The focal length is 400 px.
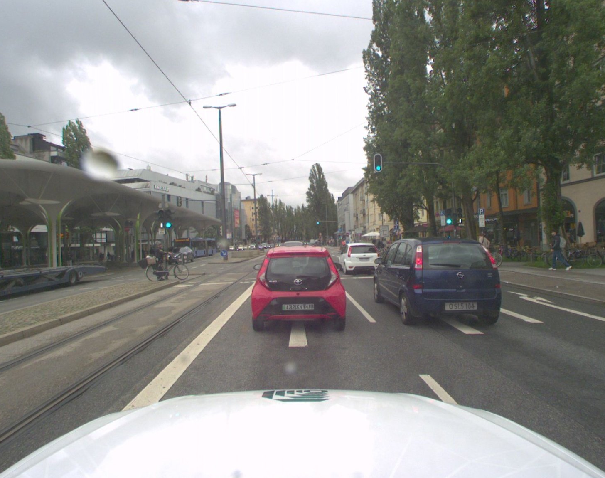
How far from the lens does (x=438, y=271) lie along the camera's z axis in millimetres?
6882

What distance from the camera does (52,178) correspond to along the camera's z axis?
87.9 feet

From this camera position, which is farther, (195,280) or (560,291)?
(195,280)

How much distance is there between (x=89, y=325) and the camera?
7815mm

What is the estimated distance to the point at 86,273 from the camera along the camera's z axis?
61.5ft

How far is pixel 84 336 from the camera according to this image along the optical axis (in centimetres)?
687

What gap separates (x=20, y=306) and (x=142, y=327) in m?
6.02

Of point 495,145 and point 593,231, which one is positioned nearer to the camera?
point 495,145

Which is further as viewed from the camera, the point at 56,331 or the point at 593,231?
the point at 593,231

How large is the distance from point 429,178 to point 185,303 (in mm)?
27363

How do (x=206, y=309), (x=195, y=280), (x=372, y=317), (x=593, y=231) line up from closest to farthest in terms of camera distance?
1. (x=372, y=317)
2. (x=206, y=309)
3. (x=195, y=280)
4. (x=593, y=231)

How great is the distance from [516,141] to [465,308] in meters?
14.9

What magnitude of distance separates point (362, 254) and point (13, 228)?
72.7 meters

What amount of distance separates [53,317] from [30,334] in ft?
3.45

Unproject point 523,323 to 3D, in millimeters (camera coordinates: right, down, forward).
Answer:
(4007, 1517, 7500)

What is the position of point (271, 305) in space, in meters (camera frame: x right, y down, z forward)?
(-0.52, 1.06, 6.48)

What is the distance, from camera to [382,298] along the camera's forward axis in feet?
31.9

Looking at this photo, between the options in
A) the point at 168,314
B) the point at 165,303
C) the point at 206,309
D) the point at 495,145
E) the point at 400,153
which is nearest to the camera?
the point at 168,314

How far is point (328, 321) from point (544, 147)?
53.5 feet

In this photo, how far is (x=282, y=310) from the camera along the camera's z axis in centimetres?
662

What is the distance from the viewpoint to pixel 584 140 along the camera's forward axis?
18.9 metres

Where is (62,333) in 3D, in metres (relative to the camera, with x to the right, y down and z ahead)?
(-4.34, 1.67, 7.09)

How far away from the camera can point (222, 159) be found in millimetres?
36883
